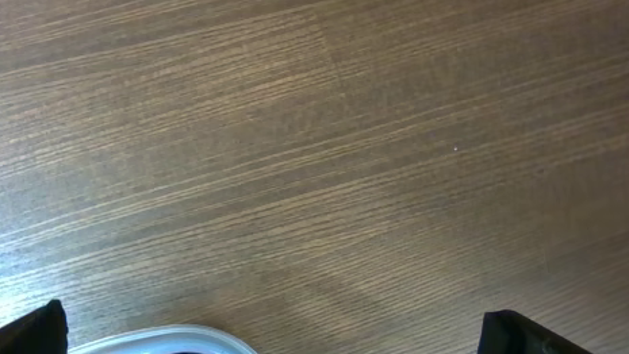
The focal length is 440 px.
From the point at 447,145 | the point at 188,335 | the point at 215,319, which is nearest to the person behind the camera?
the point at 188,335

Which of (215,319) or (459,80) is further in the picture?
(459,80)

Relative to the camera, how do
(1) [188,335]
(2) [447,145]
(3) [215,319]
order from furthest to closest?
(2) [447,145]
(3) [215,319]
(1) [188,335]

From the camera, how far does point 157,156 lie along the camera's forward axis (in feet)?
0.871

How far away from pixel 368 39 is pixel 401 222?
119 millimetres

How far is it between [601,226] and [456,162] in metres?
0.096

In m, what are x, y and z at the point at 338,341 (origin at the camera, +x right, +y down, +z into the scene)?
(0.014, 0.096, 0.260)

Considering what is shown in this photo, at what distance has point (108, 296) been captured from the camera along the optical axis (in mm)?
252

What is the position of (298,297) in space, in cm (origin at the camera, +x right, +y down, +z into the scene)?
(-1.0, 7.2, 26.1)

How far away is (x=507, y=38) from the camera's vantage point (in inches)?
11.61

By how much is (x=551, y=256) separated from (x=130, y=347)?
0.243m

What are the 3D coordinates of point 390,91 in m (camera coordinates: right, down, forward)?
(0.048, -0.055, 0.283)

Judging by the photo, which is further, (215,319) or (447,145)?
(447,145)

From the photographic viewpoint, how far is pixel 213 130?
0.270 meters

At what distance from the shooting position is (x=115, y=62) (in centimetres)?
27.1

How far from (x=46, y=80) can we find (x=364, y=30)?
208mm

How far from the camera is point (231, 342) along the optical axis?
19.0 centimetres

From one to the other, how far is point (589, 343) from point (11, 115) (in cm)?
37.9

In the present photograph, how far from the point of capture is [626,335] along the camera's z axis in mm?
275

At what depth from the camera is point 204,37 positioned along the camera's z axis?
0.912 ft

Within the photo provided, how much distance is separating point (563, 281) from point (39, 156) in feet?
1.081

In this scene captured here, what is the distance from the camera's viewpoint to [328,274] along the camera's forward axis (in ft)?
0.867

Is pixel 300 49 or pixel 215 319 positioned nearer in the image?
pixel 215 319
